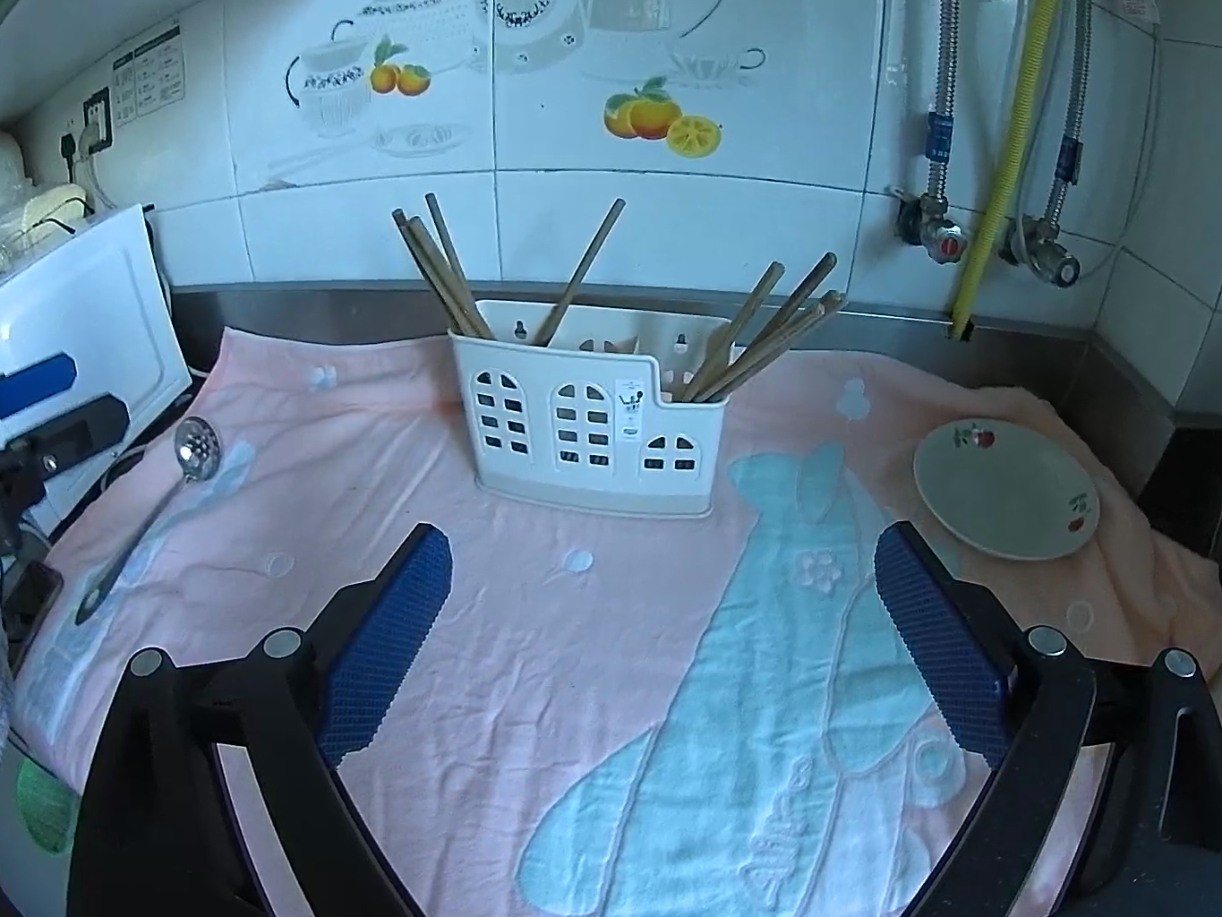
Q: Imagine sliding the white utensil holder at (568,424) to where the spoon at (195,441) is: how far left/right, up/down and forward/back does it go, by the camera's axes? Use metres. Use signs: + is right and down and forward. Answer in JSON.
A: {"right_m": -0.387, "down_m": 0.029, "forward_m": 0.013}
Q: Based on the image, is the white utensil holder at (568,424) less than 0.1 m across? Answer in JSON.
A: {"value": false}
